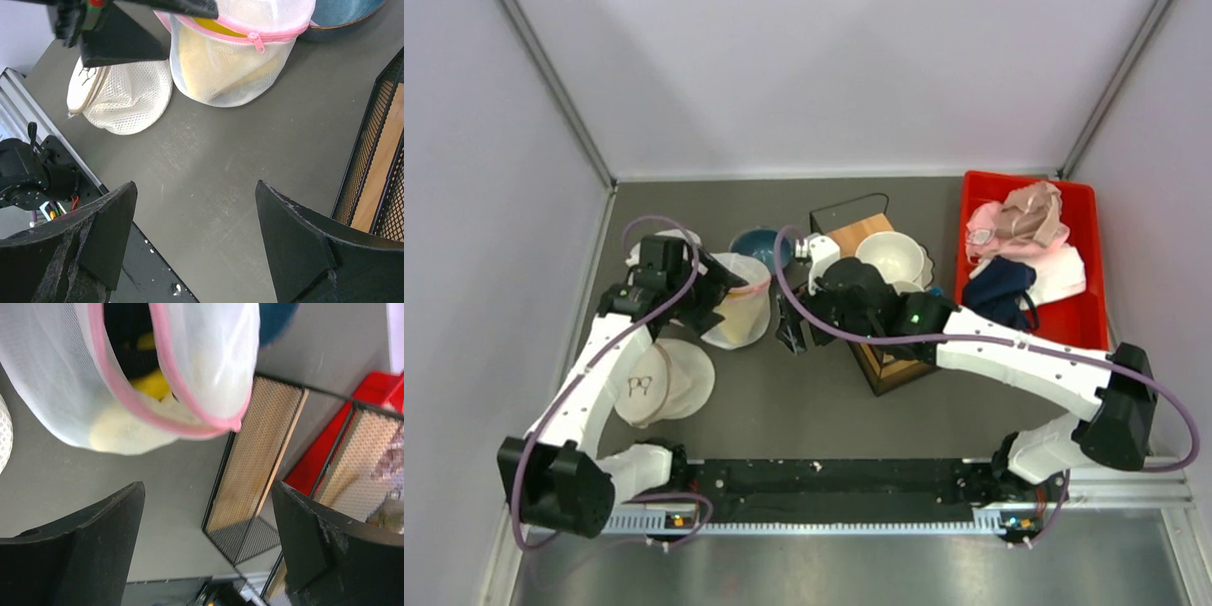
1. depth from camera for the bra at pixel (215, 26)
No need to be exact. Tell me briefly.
25cm, roughly.
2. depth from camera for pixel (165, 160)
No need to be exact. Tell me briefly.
40cm, roughly.
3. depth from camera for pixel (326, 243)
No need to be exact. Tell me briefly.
7cm, roughly.
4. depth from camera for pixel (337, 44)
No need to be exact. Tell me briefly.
34cm, roughly.
